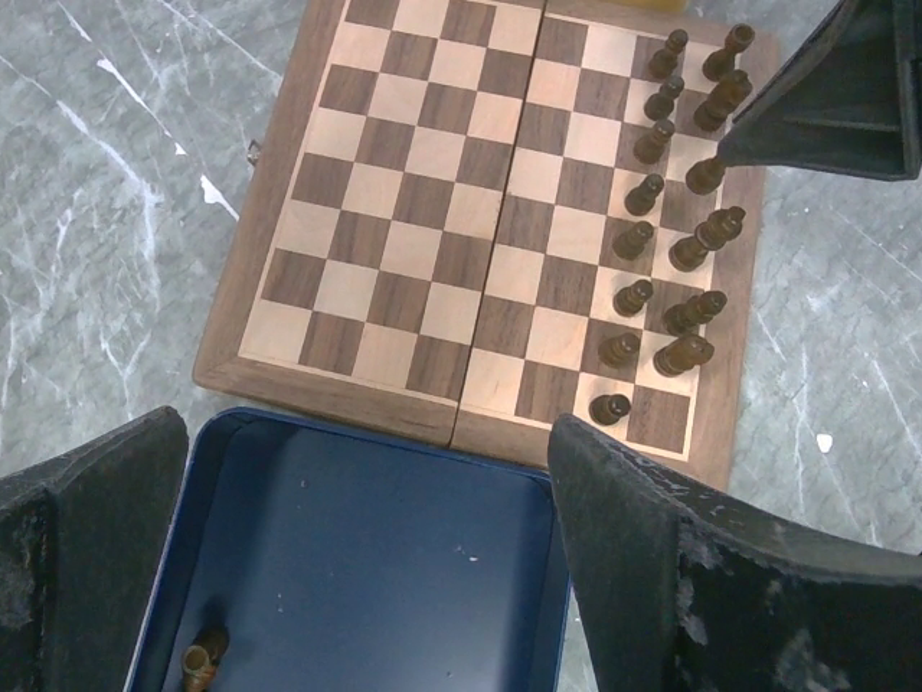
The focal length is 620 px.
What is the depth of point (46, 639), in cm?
9.1
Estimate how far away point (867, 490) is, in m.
0.339
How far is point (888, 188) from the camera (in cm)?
37.9
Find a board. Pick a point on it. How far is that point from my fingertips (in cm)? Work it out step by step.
Where the fingertips would meet: at (364, 423), depth ≈ 14.9 cm
Board: at (411, 316), depth ≈ 33.9 cm
Forward = object depth - fingertip depth = 33.9 - 14.9 = 19.0 cm
Right of the fingertips ≈ 1.8 cm
Down from the fingertips ≈ -3.6 cm
Distance = √(forward² + right² + down²) = √(19.0² + 1.8² + (-3.6)²) = 19.4 cm
